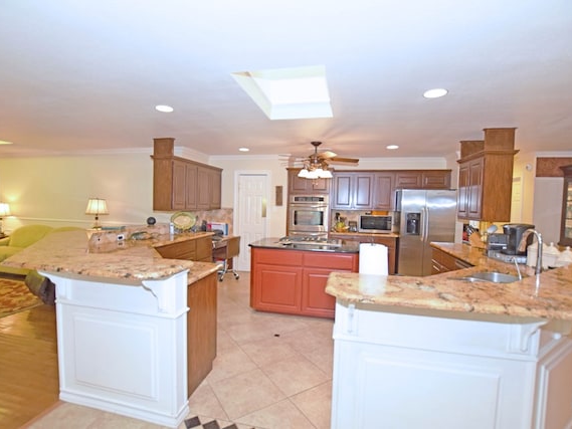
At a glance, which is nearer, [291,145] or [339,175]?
[291,145]

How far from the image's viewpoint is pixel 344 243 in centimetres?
410

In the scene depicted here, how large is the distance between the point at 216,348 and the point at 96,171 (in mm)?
4513

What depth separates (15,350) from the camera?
270 cm

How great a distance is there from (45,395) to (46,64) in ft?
7.50

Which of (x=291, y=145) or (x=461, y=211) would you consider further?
(x=291, y=145)

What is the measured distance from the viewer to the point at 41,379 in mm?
2303

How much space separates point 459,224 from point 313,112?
154 inches

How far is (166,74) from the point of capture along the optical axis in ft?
6.85

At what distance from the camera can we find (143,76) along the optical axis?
6.97 feet

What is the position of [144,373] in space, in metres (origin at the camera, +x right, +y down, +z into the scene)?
(-0.89, 1.00, 1.88)

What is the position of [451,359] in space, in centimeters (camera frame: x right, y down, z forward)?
(76, 66, 140)

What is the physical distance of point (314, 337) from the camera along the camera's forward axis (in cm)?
321

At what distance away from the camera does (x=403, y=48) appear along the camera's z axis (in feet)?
5.62

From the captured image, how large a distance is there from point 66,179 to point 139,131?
3.07 m

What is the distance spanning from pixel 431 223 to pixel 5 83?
19.0ft

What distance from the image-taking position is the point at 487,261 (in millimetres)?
2973

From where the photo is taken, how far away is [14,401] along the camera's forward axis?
2056mm

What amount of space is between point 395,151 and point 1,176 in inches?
307

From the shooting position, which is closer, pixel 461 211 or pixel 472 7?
pixel 472 7

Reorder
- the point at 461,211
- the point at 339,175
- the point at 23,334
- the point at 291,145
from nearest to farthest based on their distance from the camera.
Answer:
the point at 23,334 < the point at 461,211 < the point at 291,145 < the point at 339,175

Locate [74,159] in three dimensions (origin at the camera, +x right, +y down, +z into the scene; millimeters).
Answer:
(-4013, -1050, 5656)

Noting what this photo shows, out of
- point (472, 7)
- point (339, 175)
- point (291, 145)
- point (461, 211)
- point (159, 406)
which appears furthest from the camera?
point (339, 175)
